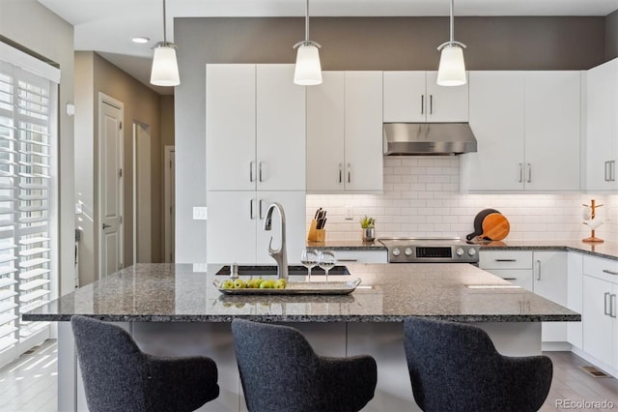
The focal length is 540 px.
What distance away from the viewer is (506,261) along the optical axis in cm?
434

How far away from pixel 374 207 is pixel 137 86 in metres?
4.32

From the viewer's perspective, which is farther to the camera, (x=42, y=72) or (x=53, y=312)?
(x=42, y=72)

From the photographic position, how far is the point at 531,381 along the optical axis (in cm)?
182

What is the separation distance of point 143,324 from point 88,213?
14.0 feet

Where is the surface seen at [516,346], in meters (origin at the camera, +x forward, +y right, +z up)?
(2.21, 0.85, -0.57)

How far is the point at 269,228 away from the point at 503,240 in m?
2.99

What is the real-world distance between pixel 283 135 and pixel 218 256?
43.9 inches

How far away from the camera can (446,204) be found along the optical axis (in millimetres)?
4949

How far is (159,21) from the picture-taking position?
4965 mm

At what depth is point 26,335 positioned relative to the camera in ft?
14.5

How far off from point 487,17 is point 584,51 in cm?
94

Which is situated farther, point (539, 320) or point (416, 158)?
point (416, 158)

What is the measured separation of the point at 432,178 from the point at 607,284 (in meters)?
1.69

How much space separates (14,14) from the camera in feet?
13.4

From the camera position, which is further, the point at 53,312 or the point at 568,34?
the point at 568,34

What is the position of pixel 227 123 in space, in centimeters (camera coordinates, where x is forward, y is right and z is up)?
(438, -66, 67)

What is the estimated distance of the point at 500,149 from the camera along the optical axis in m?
4.55

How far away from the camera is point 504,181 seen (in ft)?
15.0

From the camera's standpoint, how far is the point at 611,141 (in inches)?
167

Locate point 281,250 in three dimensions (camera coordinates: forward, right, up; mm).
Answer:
(2570, -131, -209)
